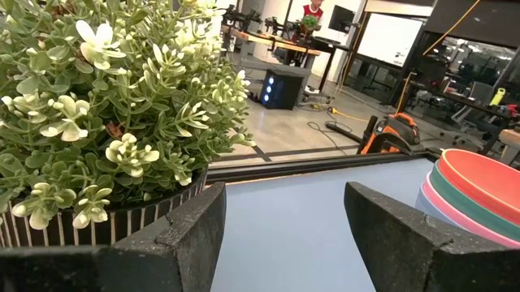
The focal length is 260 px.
* **gripper approach distance the red bowl seen at 483,178:** 0.248 metres
* **tool-frame planar fingertip move to the green bowl seen at 496,223:** 0.251 metres to the right and 0.124 metres down
* **tool tip to the green bowl seen at 496,223 along axis:** 0.151 metres
